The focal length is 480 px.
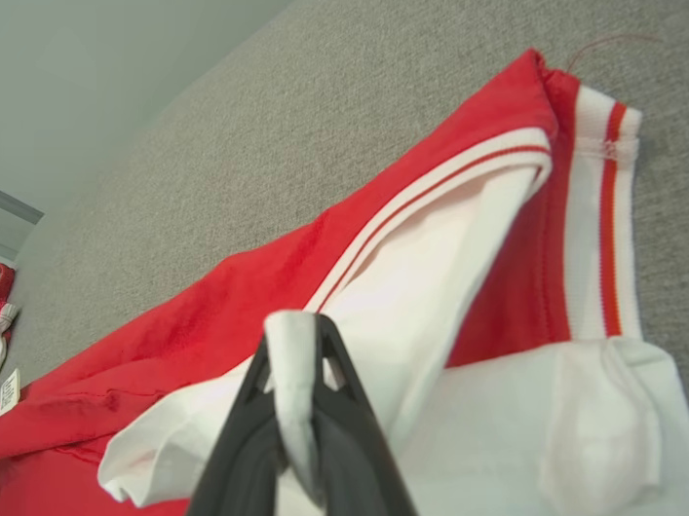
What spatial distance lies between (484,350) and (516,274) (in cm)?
2.3

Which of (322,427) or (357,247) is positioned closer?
(322,427)

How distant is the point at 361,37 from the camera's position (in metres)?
0.25

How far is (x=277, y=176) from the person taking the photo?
23.6cm

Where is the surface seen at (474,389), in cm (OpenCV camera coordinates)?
(3.3, 3.4, 12.5)

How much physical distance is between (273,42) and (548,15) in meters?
0.20

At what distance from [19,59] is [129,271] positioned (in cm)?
58.3

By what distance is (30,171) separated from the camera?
0.84m

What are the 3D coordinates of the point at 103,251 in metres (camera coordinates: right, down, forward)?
(-0.180, -0.005, 0.339)

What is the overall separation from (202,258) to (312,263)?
0.09 meters

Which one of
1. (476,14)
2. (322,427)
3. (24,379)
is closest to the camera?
(322,427)

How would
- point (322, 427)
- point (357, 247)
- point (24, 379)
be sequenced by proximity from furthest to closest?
point (24, 379), point (357, 247), point (322, 427)

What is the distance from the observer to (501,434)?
0.12 meters

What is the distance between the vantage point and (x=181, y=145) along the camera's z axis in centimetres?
33.8

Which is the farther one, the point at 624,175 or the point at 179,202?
the point at 179,202

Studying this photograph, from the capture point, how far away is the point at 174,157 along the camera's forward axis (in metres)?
0.33

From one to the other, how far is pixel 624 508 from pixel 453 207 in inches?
3.27

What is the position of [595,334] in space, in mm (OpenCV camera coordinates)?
(62, 19, 125)

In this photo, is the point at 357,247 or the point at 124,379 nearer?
the point at 357,247

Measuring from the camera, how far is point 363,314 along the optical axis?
13.9 cm

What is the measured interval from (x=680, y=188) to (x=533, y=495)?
0.09 meters

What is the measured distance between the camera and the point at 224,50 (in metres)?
0.66

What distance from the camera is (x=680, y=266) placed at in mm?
123
